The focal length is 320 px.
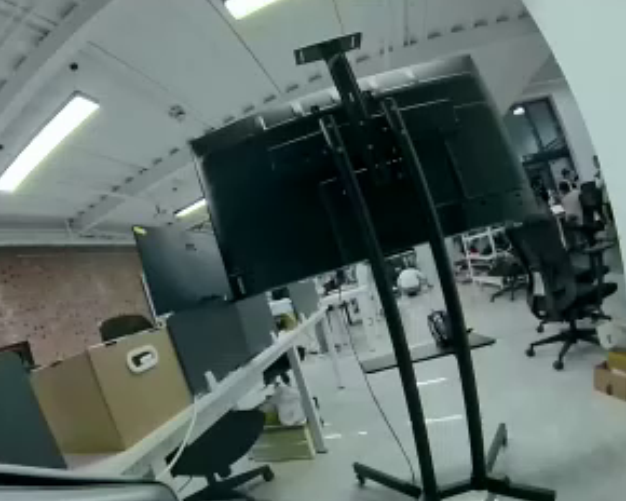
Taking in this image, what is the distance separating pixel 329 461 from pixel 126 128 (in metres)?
3.105

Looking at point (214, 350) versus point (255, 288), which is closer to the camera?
point (214, 350)

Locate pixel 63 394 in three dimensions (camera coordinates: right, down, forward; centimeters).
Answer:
(-53.4, 28.2, 52.3)

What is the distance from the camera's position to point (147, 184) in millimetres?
3529

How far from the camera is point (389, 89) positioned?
4.201 feet

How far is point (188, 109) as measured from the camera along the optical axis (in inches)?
112.98

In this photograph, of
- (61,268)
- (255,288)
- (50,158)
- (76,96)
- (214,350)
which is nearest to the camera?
(214,350)

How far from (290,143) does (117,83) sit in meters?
1.883

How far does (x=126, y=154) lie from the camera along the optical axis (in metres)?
3.047

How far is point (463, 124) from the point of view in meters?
1.219

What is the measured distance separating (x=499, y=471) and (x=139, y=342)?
147.0 centimetres

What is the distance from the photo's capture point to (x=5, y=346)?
2300 mm

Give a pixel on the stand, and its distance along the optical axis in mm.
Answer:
(411, 383), 999 mm

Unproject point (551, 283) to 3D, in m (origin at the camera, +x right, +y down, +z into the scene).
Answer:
(1.571, 0.133, 1.993)

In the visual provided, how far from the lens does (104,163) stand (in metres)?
2.987

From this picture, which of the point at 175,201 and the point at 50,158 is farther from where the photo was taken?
the point at 175,201

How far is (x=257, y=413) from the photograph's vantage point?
1.368 meters

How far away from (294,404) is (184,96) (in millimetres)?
2613
